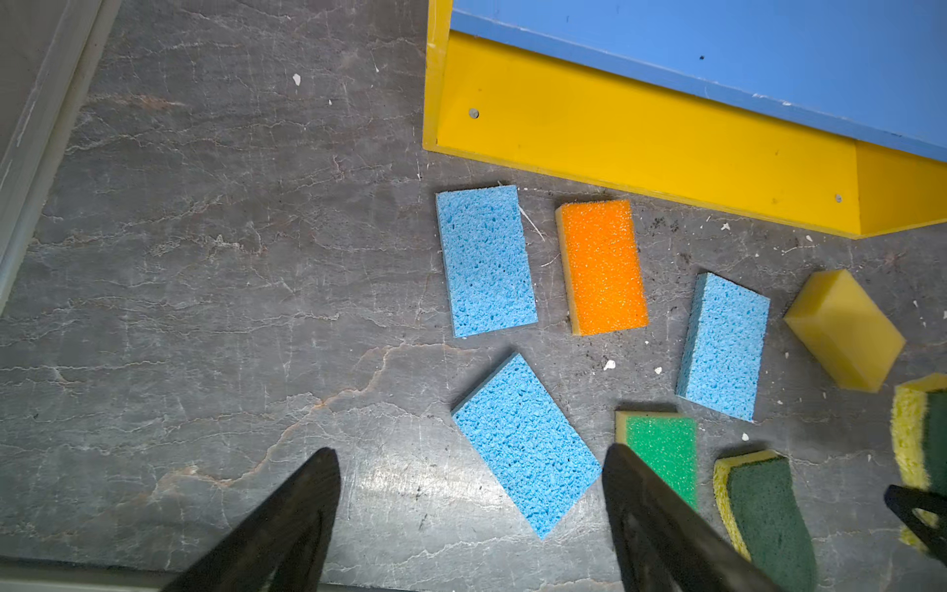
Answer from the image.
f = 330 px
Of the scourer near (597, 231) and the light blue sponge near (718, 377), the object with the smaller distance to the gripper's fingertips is the scourer.
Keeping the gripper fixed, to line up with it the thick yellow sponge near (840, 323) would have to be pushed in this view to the left.
